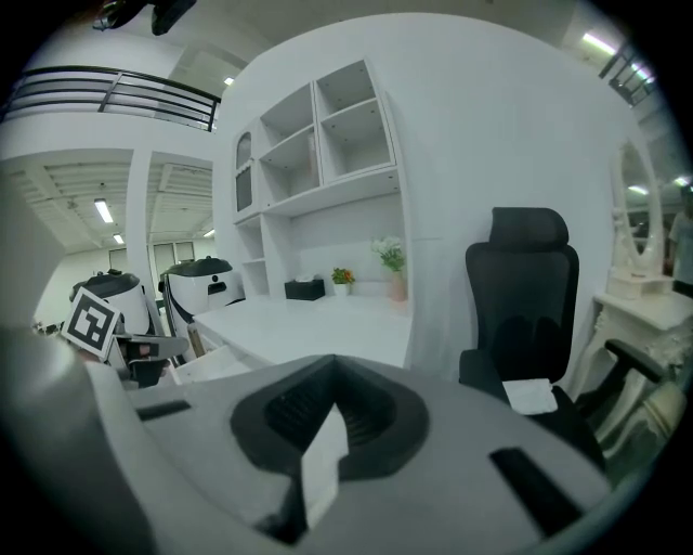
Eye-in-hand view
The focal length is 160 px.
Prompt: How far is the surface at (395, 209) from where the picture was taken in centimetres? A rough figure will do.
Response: 72 centimetres

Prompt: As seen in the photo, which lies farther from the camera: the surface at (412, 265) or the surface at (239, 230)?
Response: the surface at (239, 230)

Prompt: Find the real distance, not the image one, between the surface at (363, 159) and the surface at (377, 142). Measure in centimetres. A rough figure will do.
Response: 11 centimetres

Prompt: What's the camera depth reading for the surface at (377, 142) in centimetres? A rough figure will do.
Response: 67 centimetres

